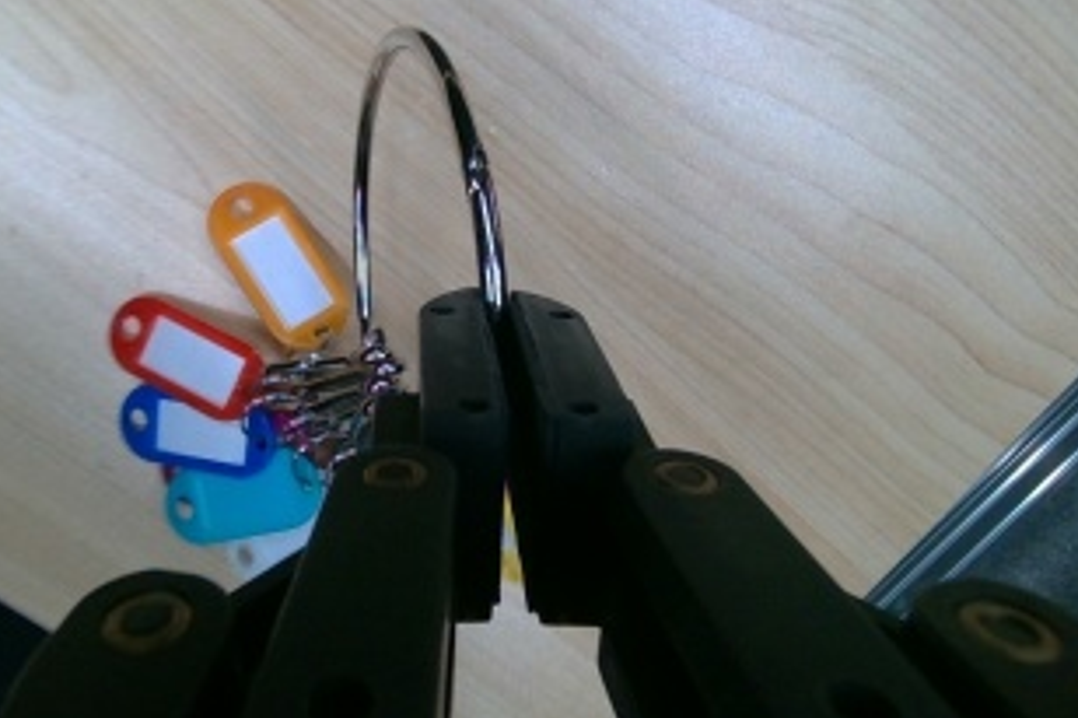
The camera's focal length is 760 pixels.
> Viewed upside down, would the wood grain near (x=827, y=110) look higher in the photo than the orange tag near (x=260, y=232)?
no
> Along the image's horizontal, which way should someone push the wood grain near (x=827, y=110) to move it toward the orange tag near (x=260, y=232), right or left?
left
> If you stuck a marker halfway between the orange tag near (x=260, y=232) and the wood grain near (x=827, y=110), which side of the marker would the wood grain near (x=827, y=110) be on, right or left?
right
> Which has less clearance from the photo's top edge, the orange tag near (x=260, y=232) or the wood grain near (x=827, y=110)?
the wood grain
